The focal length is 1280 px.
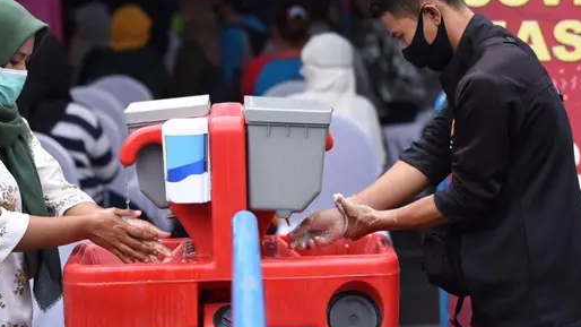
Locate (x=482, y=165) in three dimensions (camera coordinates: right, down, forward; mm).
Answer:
(412, 5, 2768)

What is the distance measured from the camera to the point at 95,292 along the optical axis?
8.85 ft

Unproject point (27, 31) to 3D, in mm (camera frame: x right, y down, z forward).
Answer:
(-576, -290, 2799)

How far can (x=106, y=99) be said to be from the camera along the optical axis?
6.22 meters

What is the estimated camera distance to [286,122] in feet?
8.75

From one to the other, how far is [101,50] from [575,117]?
13.5 feet

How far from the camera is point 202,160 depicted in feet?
8.74

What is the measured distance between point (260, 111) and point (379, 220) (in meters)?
0.44

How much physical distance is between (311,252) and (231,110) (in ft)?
1.41

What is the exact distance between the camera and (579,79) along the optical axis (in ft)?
14.1

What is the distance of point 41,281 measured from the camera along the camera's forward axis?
119 inches

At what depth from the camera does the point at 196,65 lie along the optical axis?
7.81 meters

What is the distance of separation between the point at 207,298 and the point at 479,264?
2.04 feet

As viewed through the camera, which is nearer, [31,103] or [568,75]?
[568,75]

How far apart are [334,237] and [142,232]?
0.46 m

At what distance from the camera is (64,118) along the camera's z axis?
17.4 feet

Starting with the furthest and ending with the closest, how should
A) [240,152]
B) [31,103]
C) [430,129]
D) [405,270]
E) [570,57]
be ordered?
[405,270]
[31,103]
[570,57]
[430,129]
[240,152]

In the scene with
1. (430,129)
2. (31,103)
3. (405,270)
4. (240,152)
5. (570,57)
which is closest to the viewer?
(240,152)

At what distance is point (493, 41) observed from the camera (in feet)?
9.46

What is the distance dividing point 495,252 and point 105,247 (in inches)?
34.0

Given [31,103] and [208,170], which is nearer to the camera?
[208,170]

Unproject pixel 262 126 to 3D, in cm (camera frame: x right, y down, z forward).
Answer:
(-6, -8, 267)

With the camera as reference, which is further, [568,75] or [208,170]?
[568,75]
